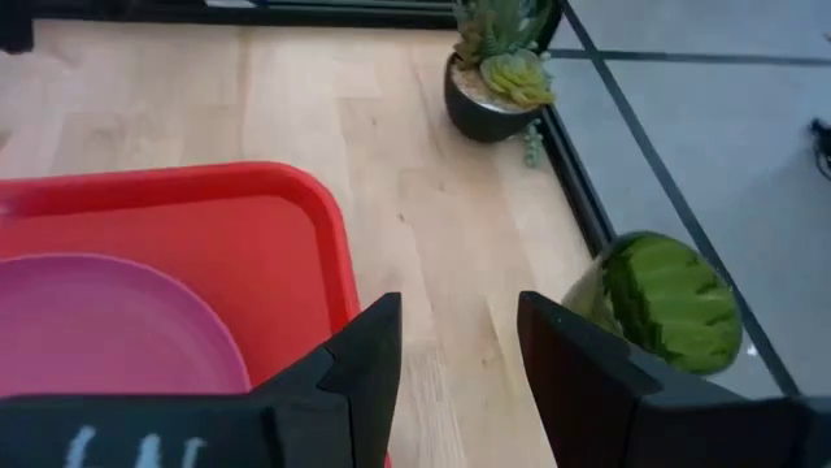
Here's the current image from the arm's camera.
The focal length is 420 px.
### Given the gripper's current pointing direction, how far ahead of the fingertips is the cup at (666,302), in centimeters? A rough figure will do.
Around 14 cm to go.

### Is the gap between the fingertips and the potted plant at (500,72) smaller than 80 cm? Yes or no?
yes

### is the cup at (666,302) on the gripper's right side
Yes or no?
yes

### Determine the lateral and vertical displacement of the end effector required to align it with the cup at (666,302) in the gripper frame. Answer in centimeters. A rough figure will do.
You'd move 15 cm to the right and 8 cm down.

